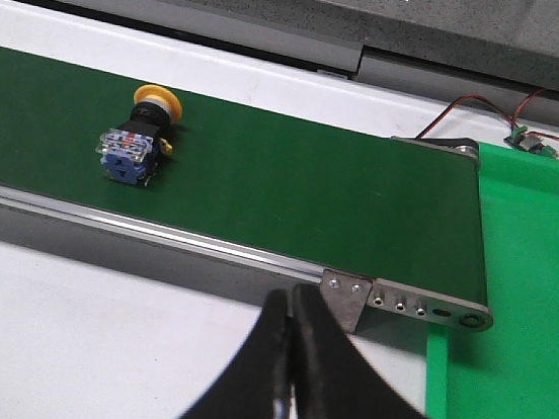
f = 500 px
Prompt: From this vantage point, how far off is point (503, 354)?
A. 37.7 centimeters
B. 60.7 centimeters
Response: A. 37.7 centimeters

Prompt: So how far is point (536, 13) from point (384, 281)?
A. 21.9 centimeters
B. 42.7 centimeters
C. 83.3 centimeters
Response: B. 42.7 centimeters

Prompt: Estimate how far from the lens point (93, 342) is.
A. 106.4 centimeters
B. 184.4 centimeters
C. 35.4 centimeters
D. 61.4 centimeters
Response: C. 35.4 centimeters

Prompt: Kindly provide the distance between point (503, 354) and point (392, 327).
A. 17.4 centimeters
B. 8.3 centimeters
Response: B. 8.3 centimeters

Prompt: Guess how far point (392, 327) is from the lens.
A. 38.6 centimeters
B. 18.6 centimeters
Response: A. 38.6 centimeters

Prompt: How far is point (419, 353) from me, looking through this camera?
A. 37.4 centimeters
B. 26.6 centimeters
Response: A. 37.4 centimeters

Prompt: How far is point (60, 346) away from point (93, 342)? In centimetres, please.
Response: 2.1 centimeters

